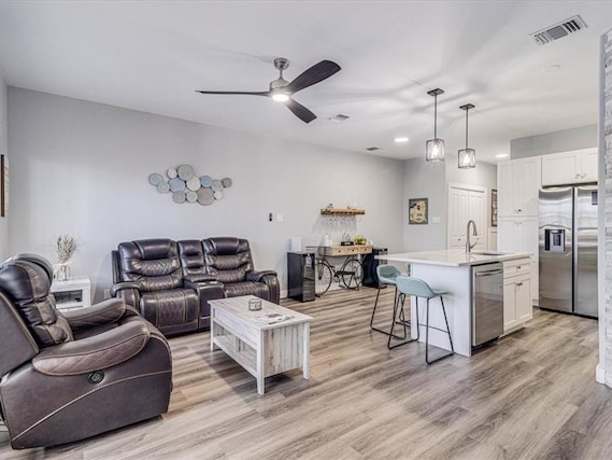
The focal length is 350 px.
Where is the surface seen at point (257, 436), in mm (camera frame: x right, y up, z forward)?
(-290, -1229, 2087)

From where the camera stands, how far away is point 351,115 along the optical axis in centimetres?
480

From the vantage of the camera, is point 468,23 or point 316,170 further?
point 316,170

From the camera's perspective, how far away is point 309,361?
3.05 metres

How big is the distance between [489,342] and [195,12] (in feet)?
13.1

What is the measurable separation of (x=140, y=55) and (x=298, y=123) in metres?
2.44

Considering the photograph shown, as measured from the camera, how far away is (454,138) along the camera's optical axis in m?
6.06

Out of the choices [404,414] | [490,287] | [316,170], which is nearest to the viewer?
[404,414]

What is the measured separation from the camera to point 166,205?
15.8 ft

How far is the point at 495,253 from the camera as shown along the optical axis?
419cm

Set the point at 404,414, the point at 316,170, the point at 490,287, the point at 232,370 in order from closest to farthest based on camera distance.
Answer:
the point at 404,414, the point at 232,370, the point at 490,287, the point at 316,170

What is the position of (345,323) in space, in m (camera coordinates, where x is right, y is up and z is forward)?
(0.50, -1.18, 4.46)

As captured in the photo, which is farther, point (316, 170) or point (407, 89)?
point (316, 170)

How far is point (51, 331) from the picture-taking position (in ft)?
6.40

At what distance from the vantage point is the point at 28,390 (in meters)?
1.80

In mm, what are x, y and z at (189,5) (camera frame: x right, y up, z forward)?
(-799, 1535, 2391)

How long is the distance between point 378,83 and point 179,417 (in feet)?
11.4

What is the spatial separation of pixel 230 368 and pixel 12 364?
5.26ft

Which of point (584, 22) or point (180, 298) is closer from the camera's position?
point (584, 22)

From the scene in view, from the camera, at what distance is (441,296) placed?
3548 millimetres

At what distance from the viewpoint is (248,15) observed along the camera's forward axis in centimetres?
250

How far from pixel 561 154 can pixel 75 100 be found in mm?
6562

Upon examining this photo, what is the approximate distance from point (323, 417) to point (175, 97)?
367cm
